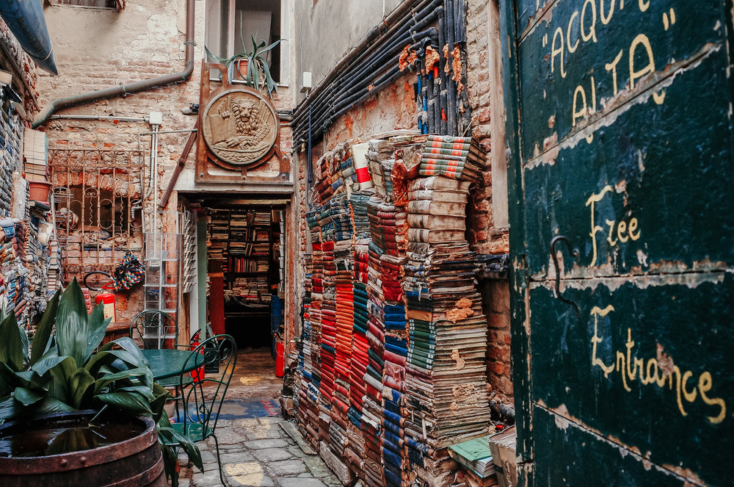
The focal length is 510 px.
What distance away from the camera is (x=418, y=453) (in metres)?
2.69

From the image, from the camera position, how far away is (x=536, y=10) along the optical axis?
1.39 metres

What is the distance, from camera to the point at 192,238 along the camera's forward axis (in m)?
7.36

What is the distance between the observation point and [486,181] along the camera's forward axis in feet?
9.21

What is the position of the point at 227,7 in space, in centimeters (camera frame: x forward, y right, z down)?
(735, -199, -337)

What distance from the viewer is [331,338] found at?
426 centimetres

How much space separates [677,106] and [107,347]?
2486 mm

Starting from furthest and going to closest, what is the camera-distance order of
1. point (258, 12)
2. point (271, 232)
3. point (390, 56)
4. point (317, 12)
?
point (271, 232)
point (258, 12)
point (317, 12)
point (390, 56)

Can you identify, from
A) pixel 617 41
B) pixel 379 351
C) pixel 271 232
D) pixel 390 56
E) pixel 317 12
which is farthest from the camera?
pixel 271 232

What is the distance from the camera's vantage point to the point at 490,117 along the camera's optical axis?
8.93 feet

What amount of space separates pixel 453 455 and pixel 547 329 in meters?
1.47

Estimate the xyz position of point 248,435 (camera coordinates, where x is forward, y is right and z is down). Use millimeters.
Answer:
(5051, -1166, 1884)

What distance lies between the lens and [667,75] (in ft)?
2.90

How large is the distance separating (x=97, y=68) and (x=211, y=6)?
180 centimetres

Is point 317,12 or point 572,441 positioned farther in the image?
point 317,12

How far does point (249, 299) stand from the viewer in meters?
11.2

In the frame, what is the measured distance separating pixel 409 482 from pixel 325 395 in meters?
1.63

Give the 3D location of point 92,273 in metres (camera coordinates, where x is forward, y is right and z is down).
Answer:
(6.11, -3.26, 0.36)

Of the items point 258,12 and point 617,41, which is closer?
point 617,41

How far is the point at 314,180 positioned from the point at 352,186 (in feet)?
7.87

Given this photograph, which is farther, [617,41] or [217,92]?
[217,92]

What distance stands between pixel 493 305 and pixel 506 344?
22 centimetres

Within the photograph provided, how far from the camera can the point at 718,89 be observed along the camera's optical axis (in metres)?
0.78
